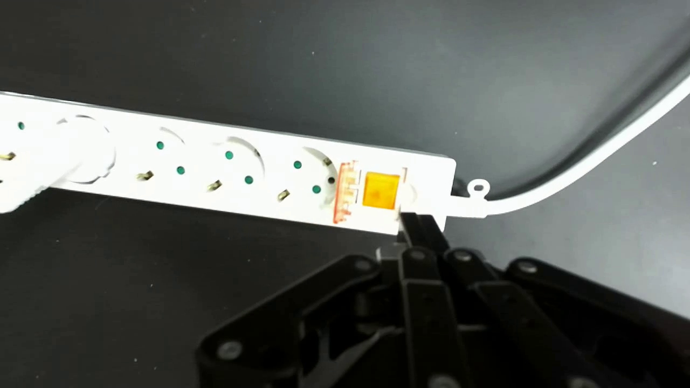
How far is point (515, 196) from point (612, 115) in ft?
0.28

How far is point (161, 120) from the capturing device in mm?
229

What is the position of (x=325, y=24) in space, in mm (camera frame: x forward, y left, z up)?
(253, 14, 110)

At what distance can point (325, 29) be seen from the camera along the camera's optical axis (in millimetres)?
254

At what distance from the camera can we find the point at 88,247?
277 mm

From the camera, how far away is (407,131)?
0.863ft

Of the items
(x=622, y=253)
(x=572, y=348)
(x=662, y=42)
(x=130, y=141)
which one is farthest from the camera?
(x=622, y=253)

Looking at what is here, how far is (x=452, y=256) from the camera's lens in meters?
0.13

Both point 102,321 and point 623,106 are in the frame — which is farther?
point 102,321

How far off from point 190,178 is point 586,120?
0.26 metres

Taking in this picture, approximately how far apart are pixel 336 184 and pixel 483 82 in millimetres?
118

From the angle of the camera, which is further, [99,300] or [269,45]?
[99,300]

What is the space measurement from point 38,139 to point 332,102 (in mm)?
177

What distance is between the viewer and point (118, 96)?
261 millimetres

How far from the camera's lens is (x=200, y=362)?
3.15 inches

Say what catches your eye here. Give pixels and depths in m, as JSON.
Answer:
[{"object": "square orange switch", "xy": [381, 190], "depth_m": 0.230}, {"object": "smooth black table", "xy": [108, 290], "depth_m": 0.282}]

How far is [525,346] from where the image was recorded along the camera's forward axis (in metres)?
0.08

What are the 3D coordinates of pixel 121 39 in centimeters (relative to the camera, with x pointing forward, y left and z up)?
(25.5, 14.5, 10.1)
